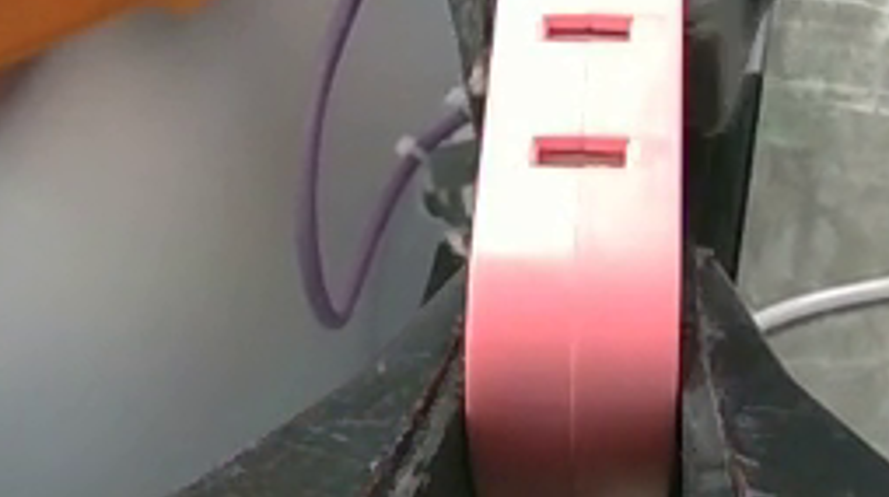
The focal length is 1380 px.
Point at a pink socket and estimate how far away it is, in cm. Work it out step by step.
Pixel: (579, 208)
Edges: (469, 262), (679, 270)
Apparent size = √((679 − 469)² + (270 − 262)²) = 210 px
True size ≈ 1.6 cm
Depth = focal length × true size ÷ apparent size = 1380 × 1.6 ÷ 210 = 10.5 cm
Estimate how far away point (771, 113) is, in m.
0.536
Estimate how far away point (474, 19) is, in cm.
15.3
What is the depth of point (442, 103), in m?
0.622
